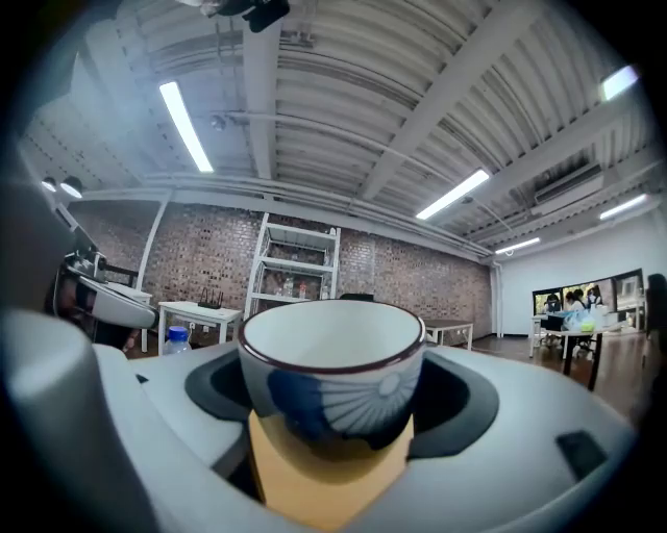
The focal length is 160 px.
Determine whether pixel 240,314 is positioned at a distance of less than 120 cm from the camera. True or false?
False.
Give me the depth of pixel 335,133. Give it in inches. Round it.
About 63 in.
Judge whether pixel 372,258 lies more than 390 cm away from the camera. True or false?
False.
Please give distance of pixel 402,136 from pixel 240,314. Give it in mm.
About 2911 mm.
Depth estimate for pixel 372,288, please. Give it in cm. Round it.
About 262 cm.
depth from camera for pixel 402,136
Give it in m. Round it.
About 1.35 m.
